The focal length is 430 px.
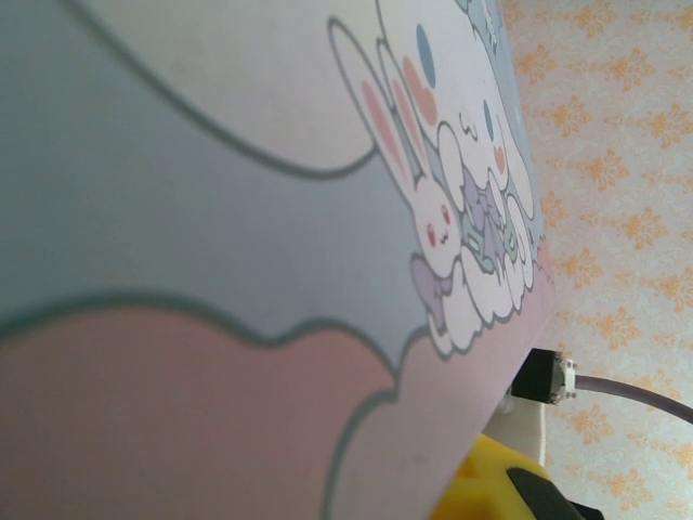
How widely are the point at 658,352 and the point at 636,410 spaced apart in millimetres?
85

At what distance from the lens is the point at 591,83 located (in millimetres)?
607

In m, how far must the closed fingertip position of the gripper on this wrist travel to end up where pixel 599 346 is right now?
0.628

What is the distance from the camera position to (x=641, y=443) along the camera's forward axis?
58.0cm

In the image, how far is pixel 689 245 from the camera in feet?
1.845

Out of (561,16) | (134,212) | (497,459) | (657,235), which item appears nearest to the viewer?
(134,212)

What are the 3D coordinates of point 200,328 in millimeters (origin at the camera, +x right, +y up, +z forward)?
(-14, -7, 42)

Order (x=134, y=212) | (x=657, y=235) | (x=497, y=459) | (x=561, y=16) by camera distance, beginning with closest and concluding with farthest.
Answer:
(x=134, y=212), (x=497, y=459), (x=657, y=235), (x=561, y=16)

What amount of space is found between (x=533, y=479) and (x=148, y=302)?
0.184ft

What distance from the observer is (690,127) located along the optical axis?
1.851ft

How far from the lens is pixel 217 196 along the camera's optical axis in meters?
0.046

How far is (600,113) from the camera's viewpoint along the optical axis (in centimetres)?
60.3

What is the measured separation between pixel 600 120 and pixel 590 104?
0.028m

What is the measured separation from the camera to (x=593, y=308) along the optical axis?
1.972 feet

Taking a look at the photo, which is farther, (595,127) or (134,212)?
(595,127)

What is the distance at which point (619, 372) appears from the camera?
0.589 m

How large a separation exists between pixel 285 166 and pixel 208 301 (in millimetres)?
19

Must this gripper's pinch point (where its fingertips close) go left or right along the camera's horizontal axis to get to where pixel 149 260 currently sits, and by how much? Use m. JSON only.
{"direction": "left", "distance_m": 0.020}

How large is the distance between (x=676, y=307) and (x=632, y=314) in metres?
0.051

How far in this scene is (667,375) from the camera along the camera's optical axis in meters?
0.570

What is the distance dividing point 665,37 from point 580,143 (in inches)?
6.60

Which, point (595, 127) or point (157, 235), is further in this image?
point (595, 127)

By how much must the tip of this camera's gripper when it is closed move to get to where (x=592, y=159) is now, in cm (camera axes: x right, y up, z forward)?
(35.9, 18.0, 51.1)

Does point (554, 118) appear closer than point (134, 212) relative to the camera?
No

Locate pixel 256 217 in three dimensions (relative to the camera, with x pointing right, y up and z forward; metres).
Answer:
(-0.010, 0.005, 0.048)

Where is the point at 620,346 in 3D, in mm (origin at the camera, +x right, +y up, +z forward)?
(391, -119, 589)

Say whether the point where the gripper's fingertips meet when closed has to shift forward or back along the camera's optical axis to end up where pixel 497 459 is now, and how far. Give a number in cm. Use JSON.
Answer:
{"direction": "back", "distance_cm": 2.9}
